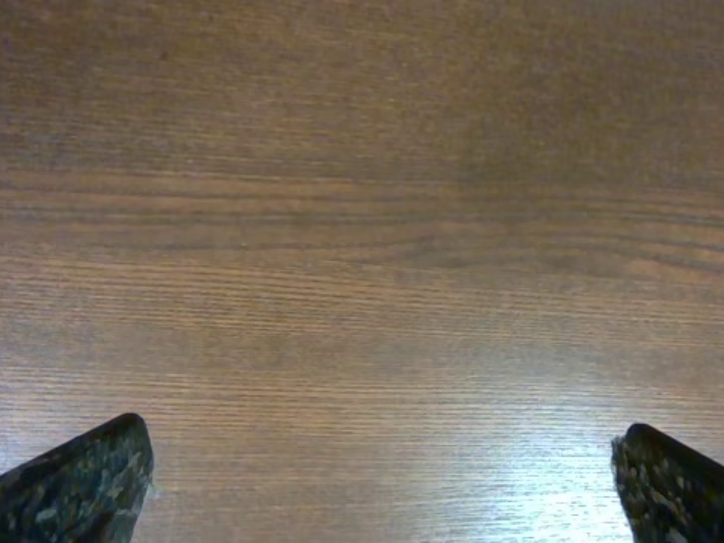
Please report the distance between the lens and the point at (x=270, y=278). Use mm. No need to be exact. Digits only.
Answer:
211
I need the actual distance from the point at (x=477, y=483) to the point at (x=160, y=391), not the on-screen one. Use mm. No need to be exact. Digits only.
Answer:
148
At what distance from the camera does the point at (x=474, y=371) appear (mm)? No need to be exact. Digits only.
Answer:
223
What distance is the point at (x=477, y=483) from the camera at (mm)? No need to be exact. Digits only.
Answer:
227
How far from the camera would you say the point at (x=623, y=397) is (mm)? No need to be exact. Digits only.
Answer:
232
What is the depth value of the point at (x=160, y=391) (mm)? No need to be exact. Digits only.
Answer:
210
